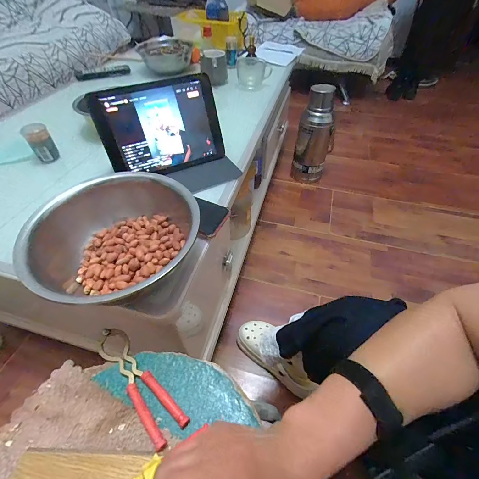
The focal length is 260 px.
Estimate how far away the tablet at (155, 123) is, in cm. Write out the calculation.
Edges: (100, 139), (218, 115)
True size: about 24.8 cm
Size in the image = sqrt((218 - 100)^2 + (139 - 115)^2) = 120 px
Distance = focal length * true size / size in the image = 260 * 24.8 / 120 = 53.7 cm
